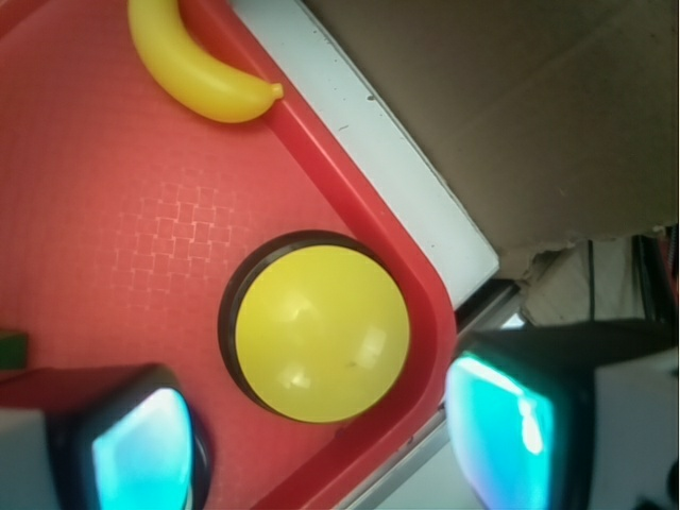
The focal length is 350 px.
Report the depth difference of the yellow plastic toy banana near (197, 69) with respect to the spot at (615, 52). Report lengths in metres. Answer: 0.049m behind.
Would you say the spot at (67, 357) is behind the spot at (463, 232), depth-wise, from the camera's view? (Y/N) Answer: N
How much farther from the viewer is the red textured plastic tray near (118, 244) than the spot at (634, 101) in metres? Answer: About 0.057m further away.
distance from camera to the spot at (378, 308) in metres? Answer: About 0.141m.
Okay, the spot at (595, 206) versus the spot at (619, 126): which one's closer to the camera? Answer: It's the spot at (619, 126).
